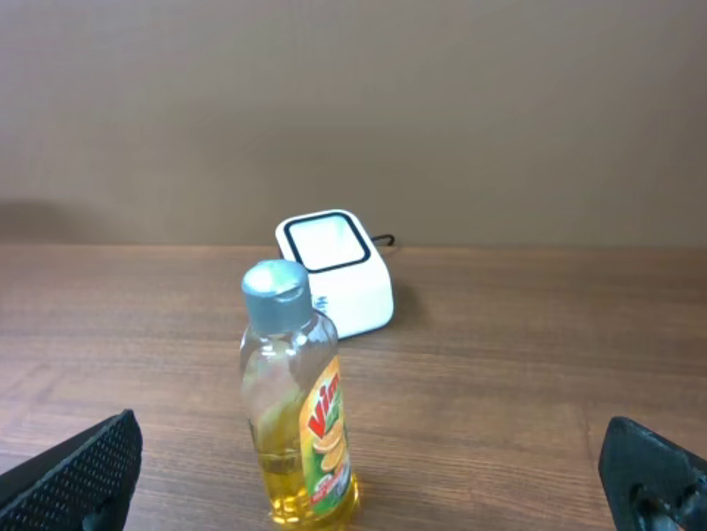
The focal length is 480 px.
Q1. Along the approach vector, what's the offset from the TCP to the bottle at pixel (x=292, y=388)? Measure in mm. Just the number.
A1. 111

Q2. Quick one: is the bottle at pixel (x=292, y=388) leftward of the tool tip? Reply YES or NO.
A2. YES

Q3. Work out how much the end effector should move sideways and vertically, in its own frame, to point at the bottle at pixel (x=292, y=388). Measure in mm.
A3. left 38, down 78

